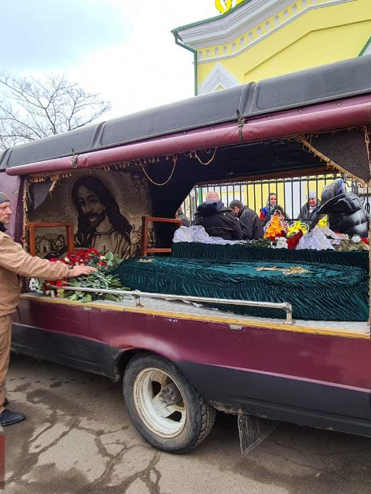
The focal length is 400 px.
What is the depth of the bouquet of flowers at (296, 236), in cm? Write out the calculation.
Edges: (304, 222), (287, 247)
True size ≈ 38.0 cm
Apparent size = √((304 - 287)² + (247 - 222)²) = 30 px
Depth = focal length × true size / apparent size = 400 × 38.0 / 30 = 506.7 cm
